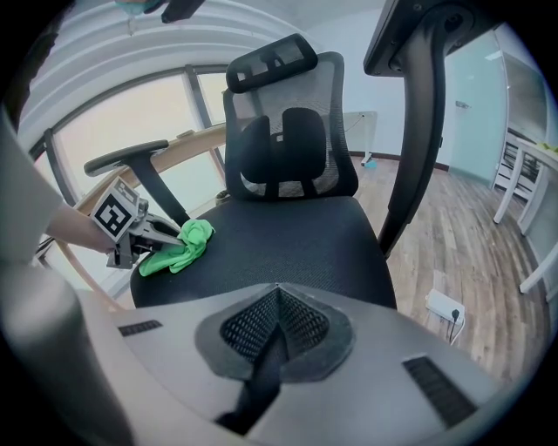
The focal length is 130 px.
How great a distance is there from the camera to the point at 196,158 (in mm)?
1304

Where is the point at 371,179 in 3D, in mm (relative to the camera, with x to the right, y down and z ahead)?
(1032, -479, 1252)

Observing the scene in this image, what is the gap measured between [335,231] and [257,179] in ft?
1.211

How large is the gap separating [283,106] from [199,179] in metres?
1.445

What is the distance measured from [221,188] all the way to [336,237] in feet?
5.721

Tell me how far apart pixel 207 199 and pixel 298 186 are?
147.3cm

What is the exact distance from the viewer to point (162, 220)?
23.0 centimetres

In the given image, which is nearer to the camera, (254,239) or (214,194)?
(254,239)

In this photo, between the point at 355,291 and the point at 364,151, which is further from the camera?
the point at 364,151

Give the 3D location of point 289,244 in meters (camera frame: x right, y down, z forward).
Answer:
(0.016, 0.037, 0.214)

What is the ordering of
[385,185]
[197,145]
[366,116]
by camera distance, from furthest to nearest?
1. [366,116]
2. [385,185]
3. [197,145]

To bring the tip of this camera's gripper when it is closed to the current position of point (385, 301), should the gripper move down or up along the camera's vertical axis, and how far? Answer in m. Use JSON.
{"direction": "down", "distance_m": 0.023}

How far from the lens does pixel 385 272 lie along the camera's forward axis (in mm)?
119

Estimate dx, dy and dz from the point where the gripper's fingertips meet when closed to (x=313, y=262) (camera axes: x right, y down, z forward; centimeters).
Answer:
(5.2, 0.1, 6.0)

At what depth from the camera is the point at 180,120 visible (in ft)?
3.554

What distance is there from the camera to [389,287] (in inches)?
4.07

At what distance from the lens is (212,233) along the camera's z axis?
30.1 centimetres

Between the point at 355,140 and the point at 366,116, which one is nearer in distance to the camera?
the point at 366,116

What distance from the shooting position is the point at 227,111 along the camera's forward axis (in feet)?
1.375

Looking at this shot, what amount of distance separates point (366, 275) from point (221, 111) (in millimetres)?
2124

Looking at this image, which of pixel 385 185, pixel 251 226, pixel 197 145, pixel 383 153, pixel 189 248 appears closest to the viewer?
pixel 189 248

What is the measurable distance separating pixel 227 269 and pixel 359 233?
0.214m

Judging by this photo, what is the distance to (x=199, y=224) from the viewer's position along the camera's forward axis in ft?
0.802

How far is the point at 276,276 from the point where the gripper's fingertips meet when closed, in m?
0.061

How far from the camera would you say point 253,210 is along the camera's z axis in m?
0.361

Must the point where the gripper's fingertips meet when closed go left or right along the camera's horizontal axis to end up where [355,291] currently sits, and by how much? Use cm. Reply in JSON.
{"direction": "right", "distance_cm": 8.4}

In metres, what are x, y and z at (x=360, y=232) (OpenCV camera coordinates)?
(0.127, 0.016, 0.186)
